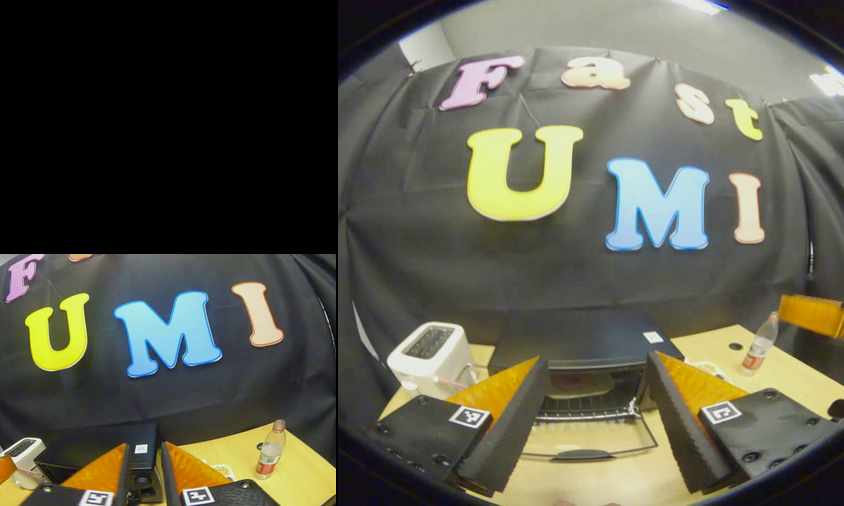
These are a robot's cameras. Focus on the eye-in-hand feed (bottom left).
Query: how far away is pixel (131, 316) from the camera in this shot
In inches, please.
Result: About 22.0 inches.
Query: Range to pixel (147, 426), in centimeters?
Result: The camera is 51.4 centimeters from pixel (147, 426).
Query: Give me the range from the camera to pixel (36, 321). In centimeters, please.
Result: Approximately 52.2 centimeters.
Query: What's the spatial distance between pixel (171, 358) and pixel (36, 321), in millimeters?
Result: Around 587 millimeters.
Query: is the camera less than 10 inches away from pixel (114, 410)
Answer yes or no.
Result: no
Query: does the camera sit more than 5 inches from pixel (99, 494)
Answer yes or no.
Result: no
